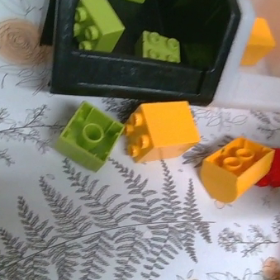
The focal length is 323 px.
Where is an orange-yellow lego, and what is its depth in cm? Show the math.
Location: (161, 129)
Edges: (125, 135), (196, 124)
Apparent size = sqrt((196 - 125)^2 + (135 - 124)^2) = 72 px
Real size: about 5.0 cm
Distance from the camera = focal length * real size / apparent size = 323 * 5.0 / 72 = 22.4 cm
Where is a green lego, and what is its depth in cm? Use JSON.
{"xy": [90, 134], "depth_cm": 21.0}
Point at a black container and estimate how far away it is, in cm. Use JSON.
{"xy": [129, 79], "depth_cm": 21.1}
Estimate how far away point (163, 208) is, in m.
0.23
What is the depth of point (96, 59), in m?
0.20
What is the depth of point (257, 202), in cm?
26.9
